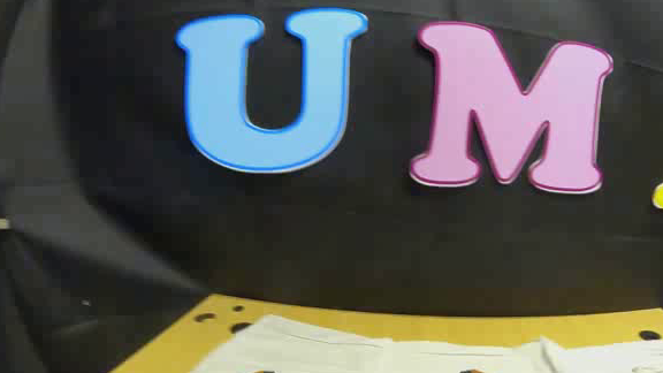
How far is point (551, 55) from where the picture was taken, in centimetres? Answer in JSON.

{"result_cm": 51.6}

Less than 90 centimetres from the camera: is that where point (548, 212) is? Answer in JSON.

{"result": true}

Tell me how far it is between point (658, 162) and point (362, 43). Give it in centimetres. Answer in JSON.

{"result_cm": 62.9}

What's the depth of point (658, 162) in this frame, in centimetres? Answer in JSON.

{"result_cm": 51.4}

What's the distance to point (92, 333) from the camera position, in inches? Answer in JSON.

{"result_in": 24.9}

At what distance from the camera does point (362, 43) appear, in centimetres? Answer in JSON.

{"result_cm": 55.2}

